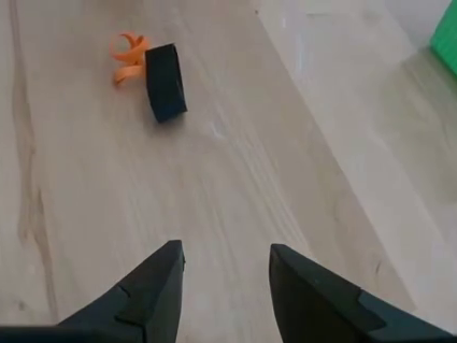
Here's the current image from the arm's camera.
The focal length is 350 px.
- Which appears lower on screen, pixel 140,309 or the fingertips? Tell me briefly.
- Pixel 140,309 is lower in the shot.
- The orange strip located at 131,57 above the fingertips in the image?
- Yes.
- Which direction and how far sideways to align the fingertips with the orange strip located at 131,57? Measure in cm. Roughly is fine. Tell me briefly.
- Estimate: 5 centimetres to the left.
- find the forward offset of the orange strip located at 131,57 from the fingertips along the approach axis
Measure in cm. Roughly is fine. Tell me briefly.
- That'd be 15 centimetres.
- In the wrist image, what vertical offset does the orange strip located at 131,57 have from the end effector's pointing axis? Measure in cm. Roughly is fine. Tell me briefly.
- I'd say 6 centimetres up.
